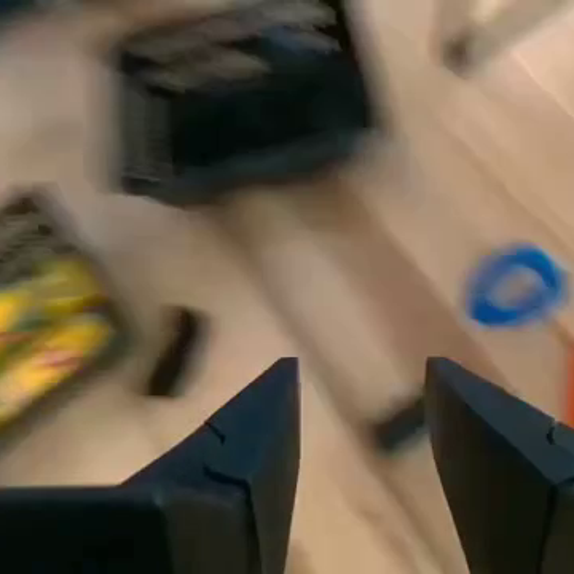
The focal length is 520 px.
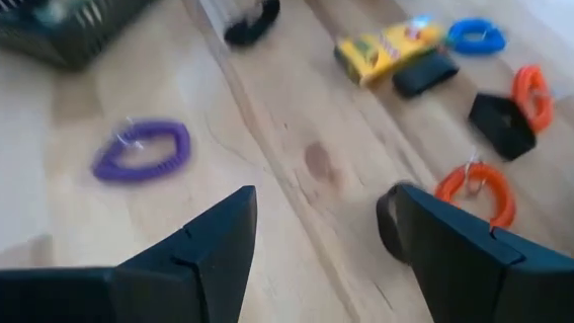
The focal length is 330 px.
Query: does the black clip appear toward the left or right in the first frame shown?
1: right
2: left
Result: 2: left
